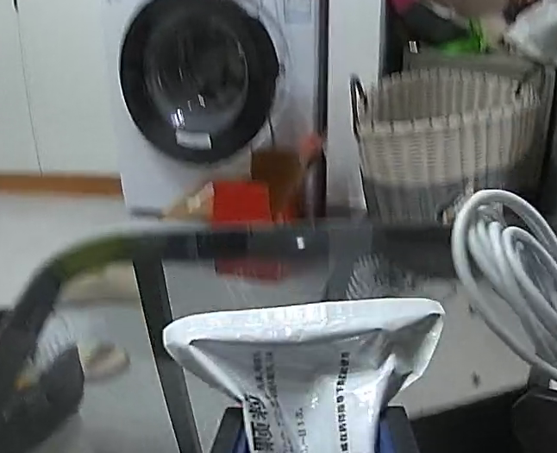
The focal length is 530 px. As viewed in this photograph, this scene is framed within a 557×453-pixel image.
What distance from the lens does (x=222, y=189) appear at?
118.8 centimetres

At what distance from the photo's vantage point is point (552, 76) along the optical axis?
129.7 centimetres

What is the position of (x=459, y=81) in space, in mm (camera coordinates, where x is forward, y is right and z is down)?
(1333, 478, -398)

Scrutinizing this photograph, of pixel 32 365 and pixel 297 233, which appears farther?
pixel 297 233

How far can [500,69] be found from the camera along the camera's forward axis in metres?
1.327

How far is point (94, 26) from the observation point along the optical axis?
1455 millimetres

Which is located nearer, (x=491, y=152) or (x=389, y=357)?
(x=389, y=357)

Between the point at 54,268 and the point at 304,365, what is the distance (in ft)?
1.457

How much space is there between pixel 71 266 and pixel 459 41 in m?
1.277

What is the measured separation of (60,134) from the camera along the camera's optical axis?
166.9 centimetres

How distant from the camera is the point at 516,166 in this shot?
1.148 metres

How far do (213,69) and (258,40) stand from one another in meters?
0.231

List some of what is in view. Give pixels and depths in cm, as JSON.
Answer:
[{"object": "white foil sachet", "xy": [319, 402], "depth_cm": 11.8}]

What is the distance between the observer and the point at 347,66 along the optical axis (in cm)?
129.5

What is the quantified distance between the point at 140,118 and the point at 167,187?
221mm

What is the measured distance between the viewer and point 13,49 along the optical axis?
5.145 ft

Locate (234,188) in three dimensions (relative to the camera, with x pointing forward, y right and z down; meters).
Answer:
(1.180, -0.097, -0.085)

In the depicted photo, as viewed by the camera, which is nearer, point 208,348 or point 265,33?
point 208,348
